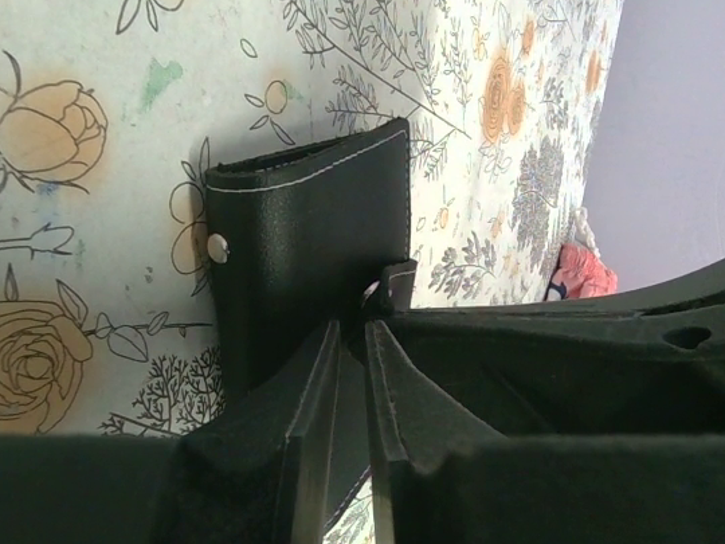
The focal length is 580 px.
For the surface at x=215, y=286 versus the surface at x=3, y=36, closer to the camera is the surface at x=3, y=36.
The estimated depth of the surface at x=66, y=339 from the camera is 100 millimeters.
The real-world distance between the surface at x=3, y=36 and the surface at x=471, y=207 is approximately 233 millimeters.
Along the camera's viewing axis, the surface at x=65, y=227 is 96 millimeters out.
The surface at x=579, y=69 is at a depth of 461 millimeters.
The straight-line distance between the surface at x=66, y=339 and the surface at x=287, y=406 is 42 millimeters.
